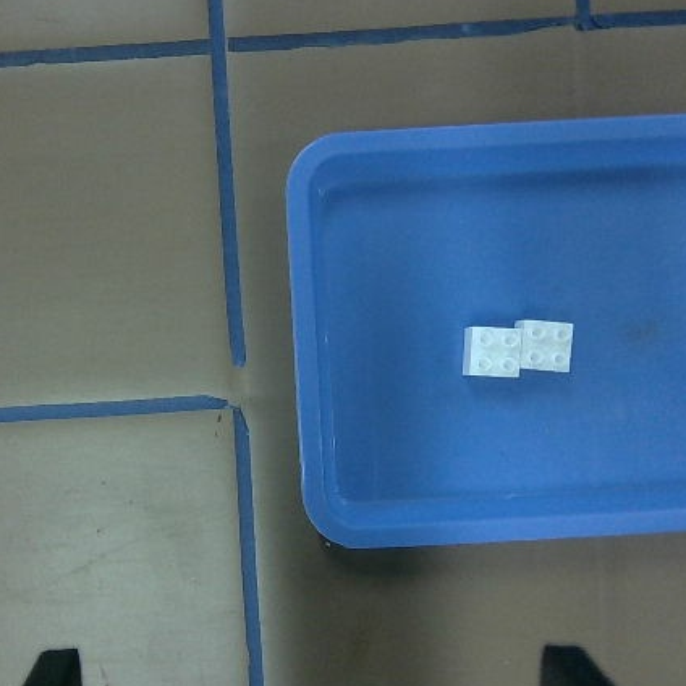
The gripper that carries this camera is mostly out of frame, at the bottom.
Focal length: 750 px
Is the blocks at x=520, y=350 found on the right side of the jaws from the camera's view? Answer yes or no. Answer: Yes
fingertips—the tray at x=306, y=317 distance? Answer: ~0.337 m
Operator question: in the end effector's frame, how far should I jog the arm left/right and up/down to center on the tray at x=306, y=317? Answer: Right 0.019 m / up 0.067 m
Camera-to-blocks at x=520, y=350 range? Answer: ~0.491 m
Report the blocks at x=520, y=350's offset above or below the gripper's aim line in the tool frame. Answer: Up 0.046 m
